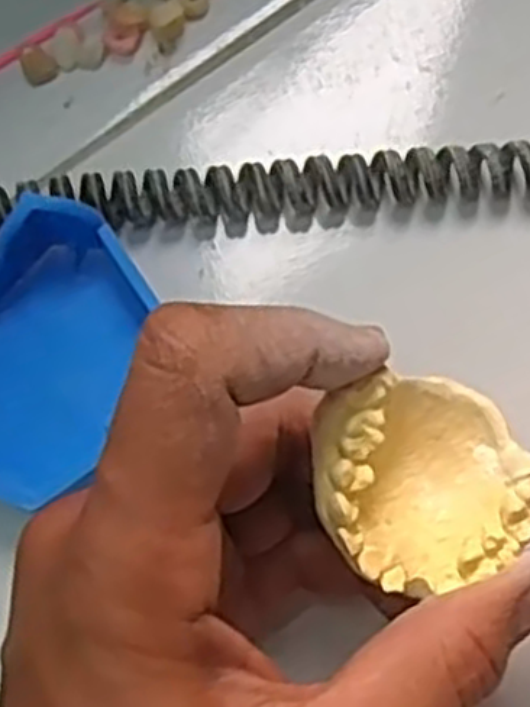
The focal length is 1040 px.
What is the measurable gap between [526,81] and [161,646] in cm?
21.0

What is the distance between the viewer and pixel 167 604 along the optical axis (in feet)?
0.647

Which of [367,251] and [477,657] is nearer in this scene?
[477,657]

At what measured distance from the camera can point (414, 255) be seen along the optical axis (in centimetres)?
30.6

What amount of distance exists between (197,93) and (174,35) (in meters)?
0.023

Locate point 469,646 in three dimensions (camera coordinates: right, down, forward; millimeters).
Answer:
(41, 59, 213)

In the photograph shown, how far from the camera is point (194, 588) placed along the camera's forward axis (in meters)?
0.199

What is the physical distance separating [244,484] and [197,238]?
0.096 meters

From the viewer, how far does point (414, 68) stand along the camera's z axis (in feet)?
1.053

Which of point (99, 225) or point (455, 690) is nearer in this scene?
point (455, 690)

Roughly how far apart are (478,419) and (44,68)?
17.7cm

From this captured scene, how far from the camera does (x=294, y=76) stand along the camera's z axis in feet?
1.051

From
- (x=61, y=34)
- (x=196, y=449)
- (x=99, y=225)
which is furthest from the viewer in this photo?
(x=61, y=34)

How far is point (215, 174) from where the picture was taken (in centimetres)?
30.1

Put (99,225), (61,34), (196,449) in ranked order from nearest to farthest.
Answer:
(196,449), (99,225), (61,34)

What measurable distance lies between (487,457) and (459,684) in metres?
0.052

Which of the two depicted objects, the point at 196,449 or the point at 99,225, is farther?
the point at 99,225

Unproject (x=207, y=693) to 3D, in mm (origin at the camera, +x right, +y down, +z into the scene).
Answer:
(-11, 64, 203)

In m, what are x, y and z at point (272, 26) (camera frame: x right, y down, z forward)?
(0.002, -0.106, 0.328)

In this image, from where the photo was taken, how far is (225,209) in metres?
0.303

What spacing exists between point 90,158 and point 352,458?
0.454ft

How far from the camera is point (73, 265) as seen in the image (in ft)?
0.997

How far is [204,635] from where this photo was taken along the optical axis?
20.1cm
